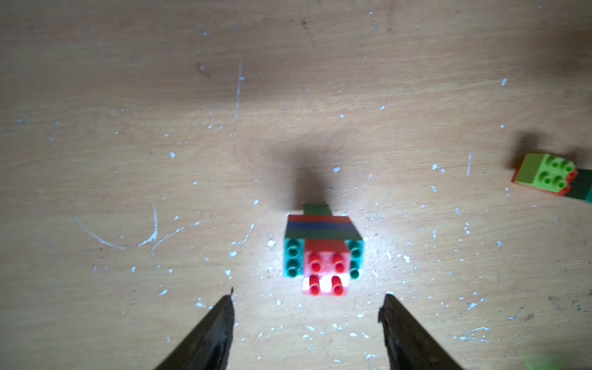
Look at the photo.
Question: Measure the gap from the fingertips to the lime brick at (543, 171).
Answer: around 29.0 centimeters

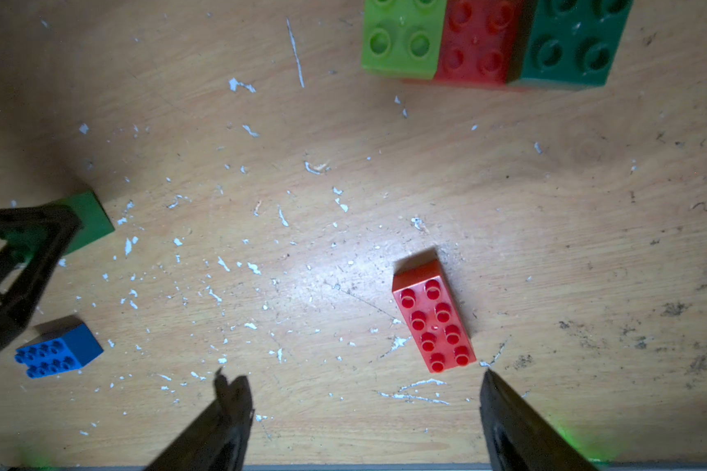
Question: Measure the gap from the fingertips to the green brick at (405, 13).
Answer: around 13.1 centimeters

